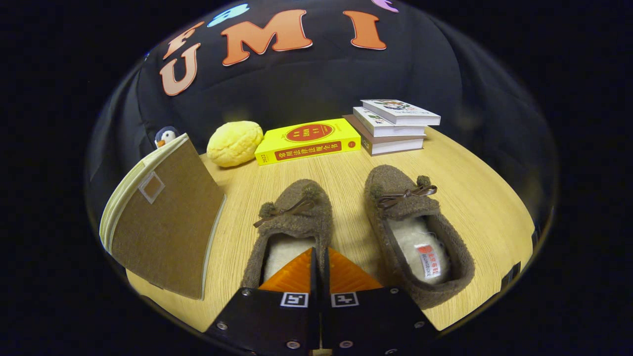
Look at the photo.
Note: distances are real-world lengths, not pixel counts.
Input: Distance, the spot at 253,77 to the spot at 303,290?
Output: 69.5 centimetres.
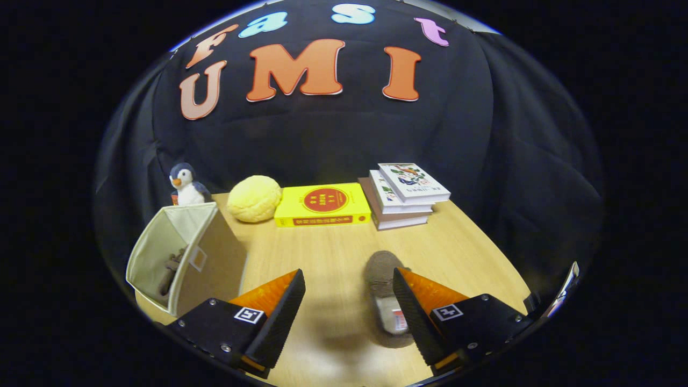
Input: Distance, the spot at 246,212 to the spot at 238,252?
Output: 13.9 centimetres.
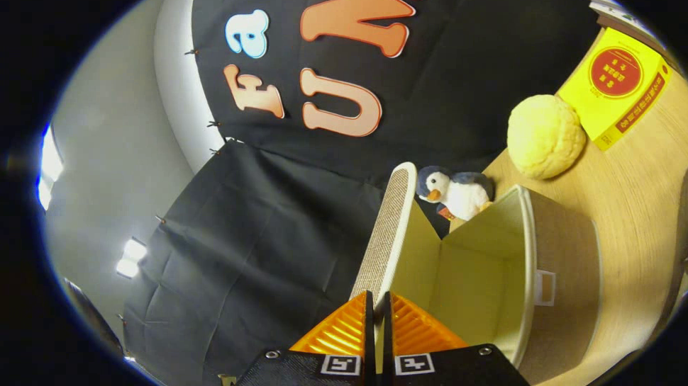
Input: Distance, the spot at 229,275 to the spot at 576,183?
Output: 114.1 centimetres.
